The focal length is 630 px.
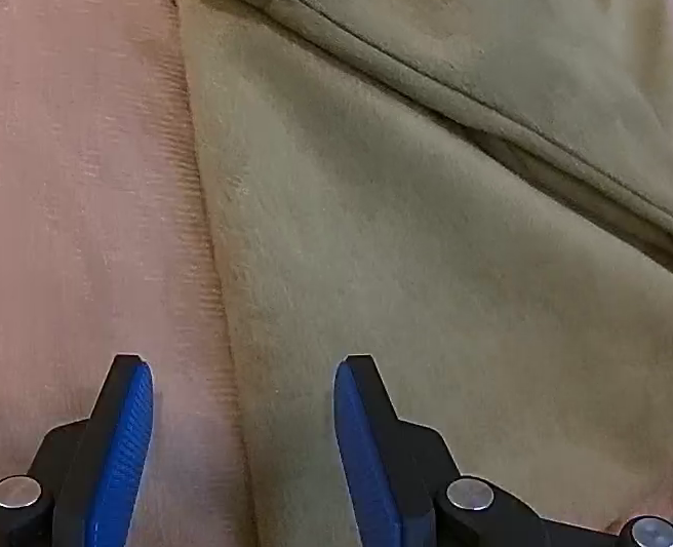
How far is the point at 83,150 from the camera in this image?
0.457ft

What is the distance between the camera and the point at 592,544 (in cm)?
7.6

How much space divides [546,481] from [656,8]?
0.283 meters

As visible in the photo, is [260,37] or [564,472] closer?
[260,37]

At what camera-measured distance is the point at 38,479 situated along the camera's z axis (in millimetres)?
78

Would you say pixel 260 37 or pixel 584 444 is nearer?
pixel 260 37

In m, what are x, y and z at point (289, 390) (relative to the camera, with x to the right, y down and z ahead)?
(-0.010, 0.026, 0.140)

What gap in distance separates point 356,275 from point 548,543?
3.51 inches

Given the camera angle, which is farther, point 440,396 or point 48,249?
point 440,396

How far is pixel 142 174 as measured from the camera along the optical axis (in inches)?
5.77

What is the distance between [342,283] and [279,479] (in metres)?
0.047

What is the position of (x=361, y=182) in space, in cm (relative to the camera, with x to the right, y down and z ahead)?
(0.6, -2.2, 15.5)

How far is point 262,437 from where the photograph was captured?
0.456 ft

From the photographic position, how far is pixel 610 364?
0.199m

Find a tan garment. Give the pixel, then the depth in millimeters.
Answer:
(439, 133), 168 millimeters

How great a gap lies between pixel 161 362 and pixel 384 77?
0.292 feet

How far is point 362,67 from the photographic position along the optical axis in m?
0.153

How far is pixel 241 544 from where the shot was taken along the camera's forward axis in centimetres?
14.2
